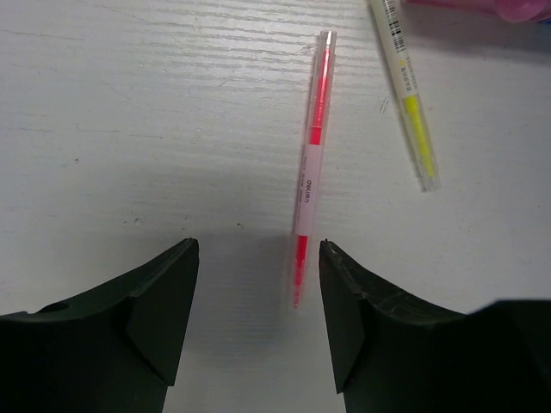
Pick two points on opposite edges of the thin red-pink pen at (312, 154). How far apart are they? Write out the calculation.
Physical size: about 14.8 cm
Opposite edges: (294, 304), (328, 31)
Apparent size = sqrt((328 - 294)^2 + (304 - 31)^2) = 275 px
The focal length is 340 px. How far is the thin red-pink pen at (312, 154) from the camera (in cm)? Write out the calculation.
Depth = focal length * physical size / apparent size = 340 * 14.8 / 275 = 18.3 cm
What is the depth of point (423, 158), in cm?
18.3
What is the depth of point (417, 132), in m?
0.177
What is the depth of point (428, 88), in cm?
17.6
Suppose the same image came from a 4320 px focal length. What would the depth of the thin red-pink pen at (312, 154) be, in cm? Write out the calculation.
Depth = focal length * physical size / apparent size = 4320 * 14.8 / 275 = 232.5 cm
